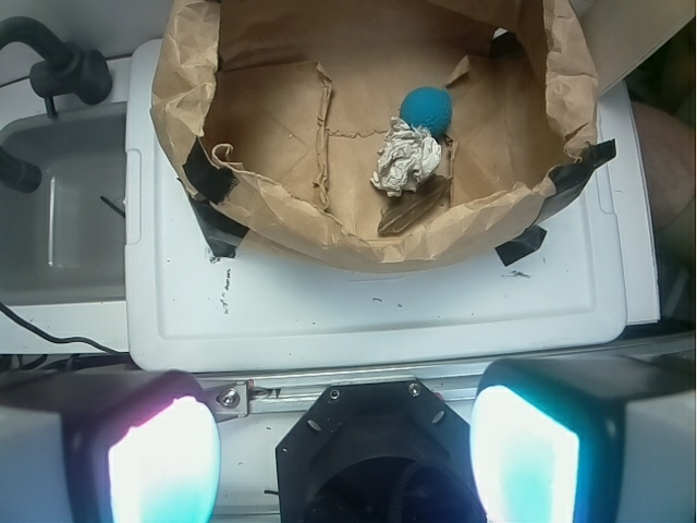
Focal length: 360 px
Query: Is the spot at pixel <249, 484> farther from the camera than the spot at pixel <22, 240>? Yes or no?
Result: No.
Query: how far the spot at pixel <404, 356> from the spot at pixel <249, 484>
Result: About 0.161 m.
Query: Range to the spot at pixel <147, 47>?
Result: About 0.315 m.
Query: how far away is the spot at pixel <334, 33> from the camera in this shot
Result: About 0.289 m.
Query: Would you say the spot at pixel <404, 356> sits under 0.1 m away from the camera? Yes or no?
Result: No.
